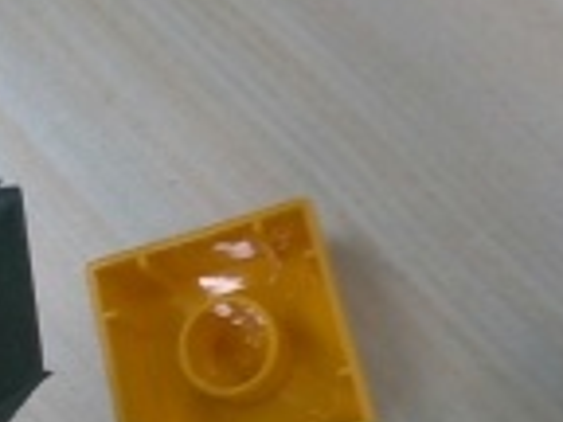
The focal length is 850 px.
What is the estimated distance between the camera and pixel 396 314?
135 mm

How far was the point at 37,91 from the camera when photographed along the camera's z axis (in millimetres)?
155

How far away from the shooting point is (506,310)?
132 mm

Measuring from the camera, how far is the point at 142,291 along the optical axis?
0.129 meters

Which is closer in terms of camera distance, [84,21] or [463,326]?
[463,326]

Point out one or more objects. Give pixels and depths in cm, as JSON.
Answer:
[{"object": "yellow brick", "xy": [228, 345], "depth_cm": 12.3}]

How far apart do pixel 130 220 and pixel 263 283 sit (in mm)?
30

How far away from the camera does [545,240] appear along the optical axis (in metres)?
0.134

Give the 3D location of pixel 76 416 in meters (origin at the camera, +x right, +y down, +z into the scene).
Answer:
(-0.031, 0.032, 0.138)

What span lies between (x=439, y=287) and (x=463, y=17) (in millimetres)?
49

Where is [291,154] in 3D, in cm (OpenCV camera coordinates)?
(0.2, -1.0, 14.4)

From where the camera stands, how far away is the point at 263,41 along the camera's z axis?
0.495 feet

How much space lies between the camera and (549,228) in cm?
13.5

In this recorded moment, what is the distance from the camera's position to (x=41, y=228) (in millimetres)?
147
